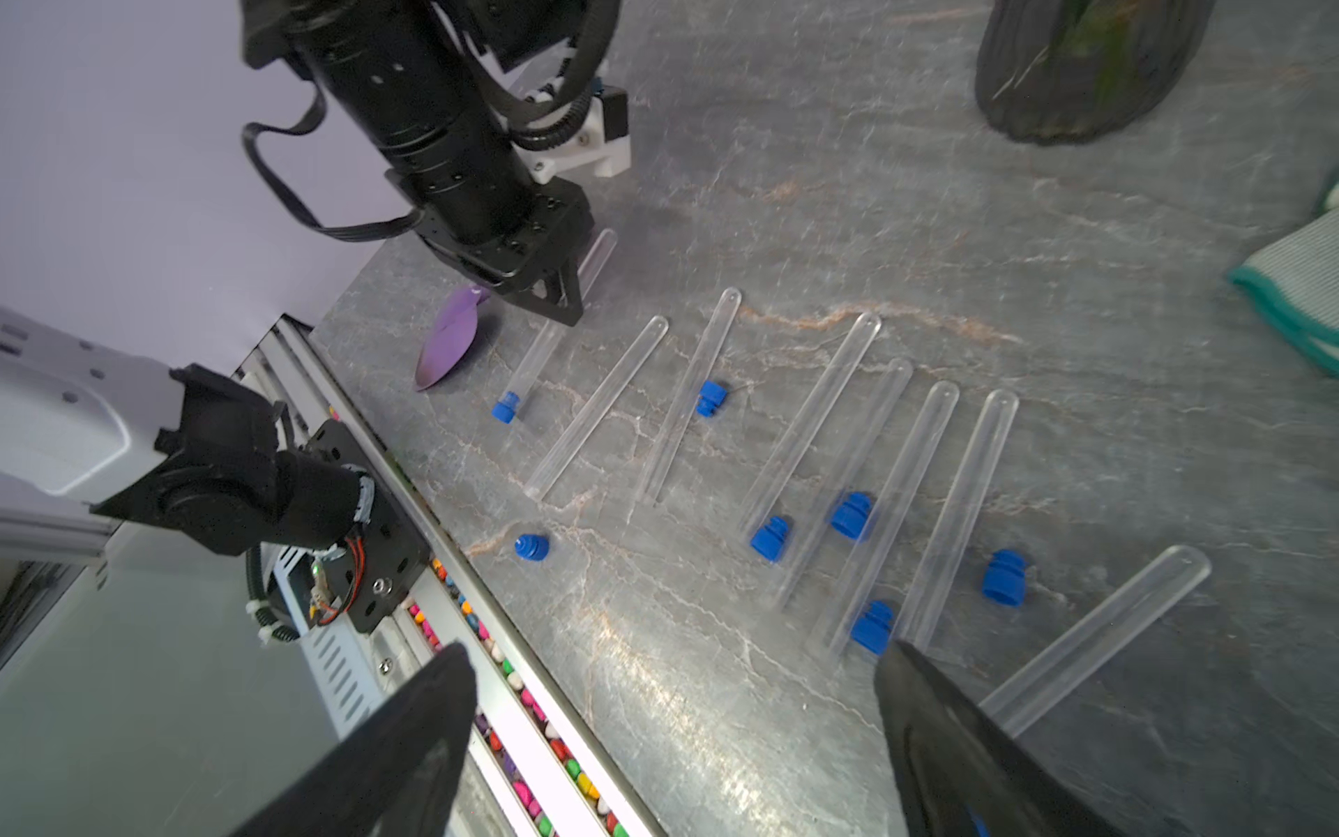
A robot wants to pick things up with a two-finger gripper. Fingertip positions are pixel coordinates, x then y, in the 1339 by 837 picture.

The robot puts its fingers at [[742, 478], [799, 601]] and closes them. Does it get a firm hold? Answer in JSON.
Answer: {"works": false, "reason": "slips"}

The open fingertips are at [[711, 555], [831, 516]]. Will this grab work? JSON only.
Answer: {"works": false, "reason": "slips"}

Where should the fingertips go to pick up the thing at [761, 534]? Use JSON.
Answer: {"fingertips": [[748, 524], [792, 555]]}

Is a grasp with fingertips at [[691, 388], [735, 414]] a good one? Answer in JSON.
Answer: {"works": true}

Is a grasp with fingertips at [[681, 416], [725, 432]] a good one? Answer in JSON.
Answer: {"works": false, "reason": "slips"}

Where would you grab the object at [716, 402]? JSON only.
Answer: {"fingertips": [[689, 390], [733, 416]]}

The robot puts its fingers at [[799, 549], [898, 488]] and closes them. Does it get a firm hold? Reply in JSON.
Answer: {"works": false, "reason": "slips"}

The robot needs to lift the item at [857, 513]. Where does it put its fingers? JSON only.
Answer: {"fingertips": [[796, 495], [908, 546]]}

